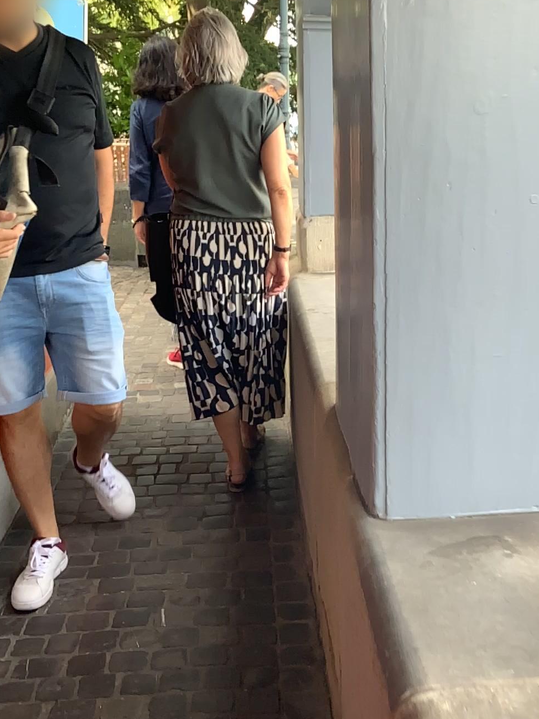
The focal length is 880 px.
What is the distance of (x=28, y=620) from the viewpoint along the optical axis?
96.5 inches

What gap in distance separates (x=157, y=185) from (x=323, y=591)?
1803 millimetres

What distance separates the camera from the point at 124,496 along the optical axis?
9.90ft

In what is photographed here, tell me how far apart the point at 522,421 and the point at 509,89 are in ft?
1.72

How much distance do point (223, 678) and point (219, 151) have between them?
65.4 inches

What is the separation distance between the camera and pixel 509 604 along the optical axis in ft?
3.96

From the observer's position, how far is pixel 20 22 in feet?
7.68

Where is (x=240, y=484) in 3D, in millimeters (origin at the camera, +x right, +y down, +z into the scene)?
(-107, 460, 3289)

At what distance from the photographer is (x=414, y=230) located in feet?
4.37

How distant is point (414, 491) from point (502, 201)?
49 centimetres

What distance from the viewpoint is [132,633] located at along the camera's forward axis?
93.9 inches

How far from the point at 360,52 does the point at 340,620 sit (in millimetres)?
893

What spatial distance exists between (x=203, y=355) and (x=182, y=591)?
2.93ft

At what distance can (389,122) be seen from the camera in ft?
4.28

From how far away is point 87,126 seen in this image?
241 centimetres

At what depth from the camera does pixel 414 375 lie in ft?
4.57

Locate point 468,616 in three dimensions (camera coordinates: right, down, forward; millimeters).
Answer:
(266, 343, 1180)

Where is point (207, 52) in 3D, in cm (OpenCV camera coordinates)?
(-21, -103, 293)
